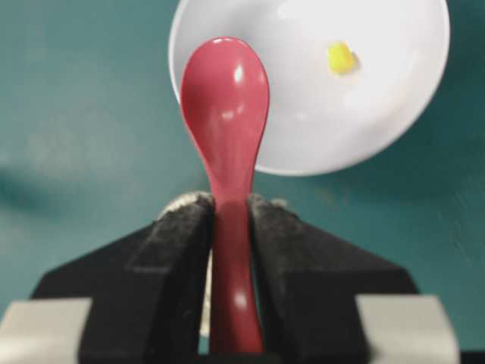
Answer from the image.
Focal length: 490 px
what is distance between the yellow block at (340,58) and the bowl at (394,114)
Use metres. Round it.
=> 0.05
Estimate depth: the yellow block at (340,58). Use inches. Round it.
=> 12
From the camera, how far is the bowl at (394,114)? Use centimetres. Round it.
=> 27
